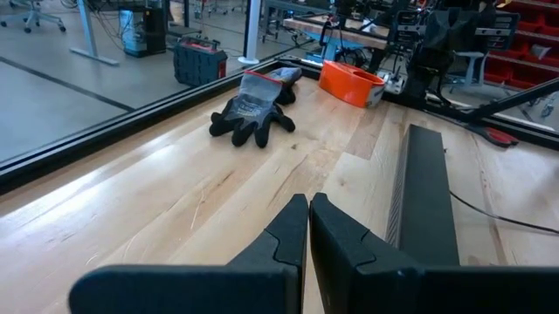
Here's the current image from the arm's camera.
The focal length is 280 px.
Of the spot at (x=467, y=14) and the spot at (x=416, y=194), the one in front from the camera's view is the spot at (x=416, y=194).
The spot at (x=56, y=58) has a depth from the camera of 3.06 meters.
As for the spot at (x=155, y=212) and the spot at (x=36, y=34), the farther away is the spot at (x=36, y=34).
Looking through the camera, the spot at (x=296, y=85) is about 0.68 meters away.
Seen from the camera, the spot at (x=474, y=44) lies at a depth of 0.48 meters.
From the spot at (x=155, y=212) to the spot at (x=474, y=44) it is 0.56 meters.
